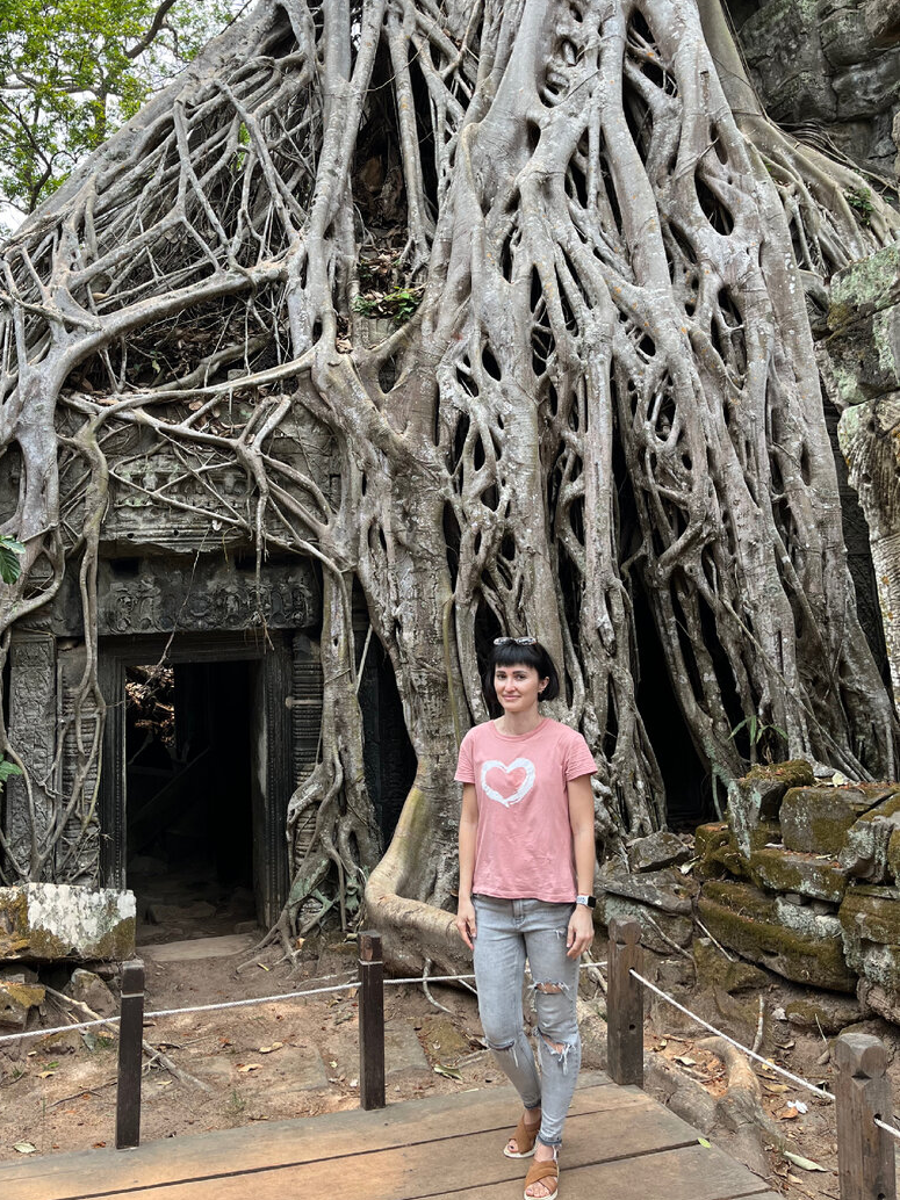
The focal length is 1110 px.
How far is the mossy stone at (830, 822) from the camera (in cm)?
371.1
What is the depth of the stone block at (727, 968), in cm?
394.9
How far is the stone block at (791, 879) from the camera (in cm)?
368.9
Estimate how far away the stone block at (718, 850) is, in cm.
418.8
